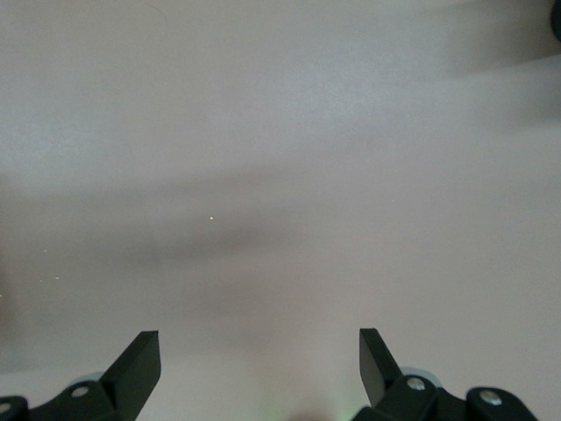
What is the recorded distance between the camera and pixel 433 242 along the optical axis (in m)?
0.585

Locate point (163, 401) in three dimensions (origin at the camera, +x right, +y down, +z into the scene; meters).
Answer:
(-0.238, 0.379, 0.672)

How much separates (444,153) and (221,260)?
1.372 ft

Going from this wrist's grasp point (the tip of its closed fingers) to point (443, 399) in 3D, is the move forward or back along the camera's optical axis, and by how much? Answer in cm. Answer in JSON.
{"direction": "back", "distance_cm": 6.1}

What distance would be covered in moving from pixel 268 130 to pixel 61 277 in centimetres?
46.2

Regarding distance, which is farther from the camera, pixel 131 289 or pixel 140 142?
pixel 131 289

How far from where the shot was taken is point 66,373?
2.173 feet

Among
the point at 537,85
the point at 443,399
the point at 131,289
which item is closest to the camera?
the point at 443,399

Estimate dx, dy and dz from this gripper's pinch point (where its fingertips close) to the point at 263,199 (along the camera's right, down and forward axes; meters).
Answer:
(-0.022, -0.081, 0.410)

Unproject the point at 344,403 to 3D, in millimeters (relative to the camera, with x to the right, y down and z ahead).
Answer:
(123, 380, 666)

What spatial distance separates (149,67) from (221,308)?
42.6 cm

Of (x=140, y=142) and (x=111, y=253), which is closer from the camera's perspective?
(x=140, y=142)

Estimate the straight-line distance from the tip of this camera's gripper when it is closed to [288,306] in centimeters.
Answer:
46.9

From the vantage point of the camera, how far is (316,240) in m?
0.589

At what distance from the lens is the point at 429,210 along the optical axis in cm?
57.2

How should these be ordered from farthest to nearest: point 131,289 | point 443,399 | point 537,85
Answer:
point 131,289 → point 537,85 → point 443,399

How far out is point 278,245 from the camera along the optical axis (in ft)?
1.943

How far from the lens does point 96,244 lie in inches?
23.59

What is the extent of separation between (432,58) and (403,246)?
0.998ft

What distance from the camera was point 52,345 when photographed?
0.648 m

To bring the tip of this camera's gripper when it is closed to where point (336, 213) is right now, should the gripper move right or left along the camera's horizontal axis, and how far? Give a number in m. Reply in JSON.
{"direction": "right", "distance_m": 0.102}

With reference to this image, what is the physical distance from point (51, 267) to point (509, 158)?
0.816 m

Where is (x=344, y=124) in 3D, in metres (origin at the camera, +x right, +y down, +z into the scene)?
(0.098, -0.141, 0.543)

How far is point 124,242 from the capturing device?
59.7 centimetres

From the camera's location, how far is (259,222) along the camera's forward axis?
0.584 m

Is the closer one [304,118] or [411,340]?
[304,118]

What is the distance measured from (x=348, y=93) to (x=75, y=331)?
656 mm
